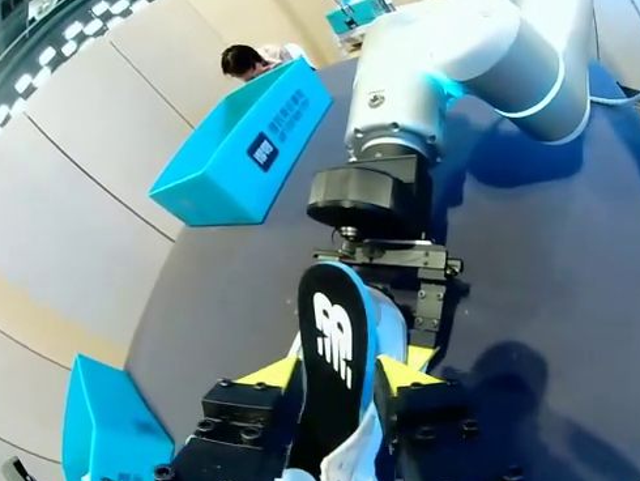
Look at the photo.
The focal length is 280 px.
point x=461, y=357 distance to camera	20.2 cm
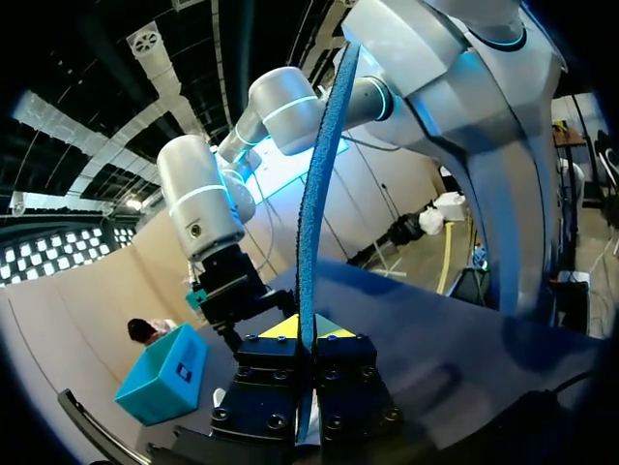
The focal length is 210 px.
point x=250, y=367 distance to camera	7.1 cm
